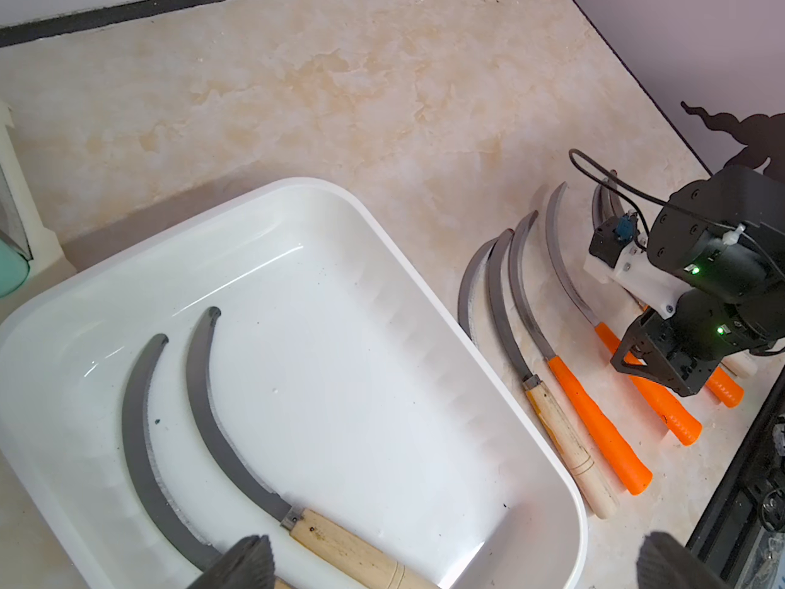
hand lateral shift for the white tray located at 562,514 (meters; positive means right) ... +0.09
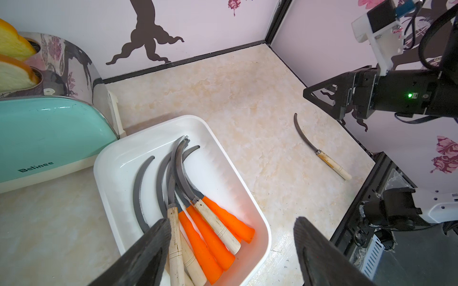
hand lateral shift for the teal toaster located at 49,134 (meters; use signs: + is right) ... -0.28
